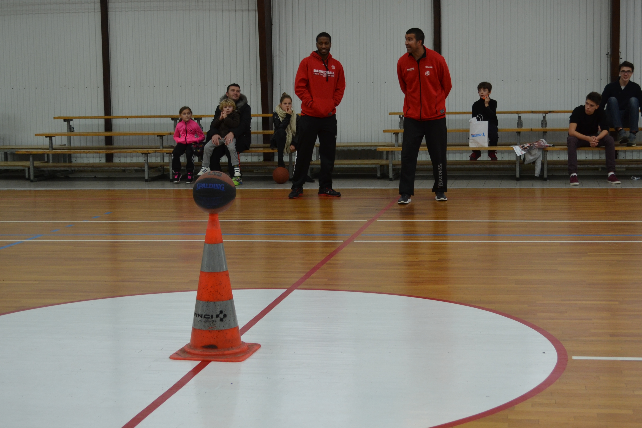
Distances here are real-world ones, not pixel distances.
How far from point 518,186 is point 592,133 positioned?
1.27 m

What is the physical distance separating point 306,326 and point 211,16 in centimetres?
995

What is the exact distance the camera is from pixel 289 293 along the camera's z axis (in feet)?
13.8

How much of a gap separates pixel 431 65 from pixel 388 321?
15.4 ft

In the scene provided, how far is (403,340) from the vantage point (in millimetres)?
3250

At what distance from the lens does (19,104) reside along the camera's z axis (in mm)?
13313

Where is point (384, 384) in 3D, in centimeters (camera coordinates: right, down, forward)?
(22, 60, 271)

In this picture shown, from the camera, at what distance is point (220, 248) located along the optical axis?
316 cm

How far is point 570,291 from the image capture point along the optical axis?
4.17m

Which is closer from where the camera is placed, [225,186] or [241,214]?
[225,186]

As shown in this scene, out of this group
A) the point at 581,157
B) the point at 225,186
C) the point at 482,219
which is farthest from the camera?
the point at 581,157

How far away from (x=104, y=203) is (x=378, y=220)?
11.9 feet

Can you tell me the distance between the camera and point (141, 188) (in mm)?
10921

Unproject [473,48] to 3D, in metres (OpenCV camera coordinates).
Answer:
(2.39, -2.60, 11.90)

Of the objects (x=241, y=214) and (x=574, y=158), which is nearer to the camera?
(x=241, y=214)

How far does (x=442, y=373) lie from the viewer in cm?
282

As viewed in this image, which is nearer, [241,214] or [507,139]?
[241,214]

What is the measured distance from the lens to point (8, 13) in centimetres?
1315

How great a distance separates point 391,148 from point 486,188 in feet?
5.53

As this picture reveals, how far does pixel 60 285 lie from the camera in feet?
15.2

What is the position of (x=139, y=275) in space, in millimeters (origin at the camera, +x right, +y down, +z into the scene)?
(-1138, 386, 4892)

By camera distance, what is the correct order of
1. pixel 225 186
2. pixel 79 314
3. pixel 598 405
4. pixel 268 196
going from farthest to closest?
1. pixel 268 196
2. pixel 79 314
3. pixel 225 186
4. pixel 598 405

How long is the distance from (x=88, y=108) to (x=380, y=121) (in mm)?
4929
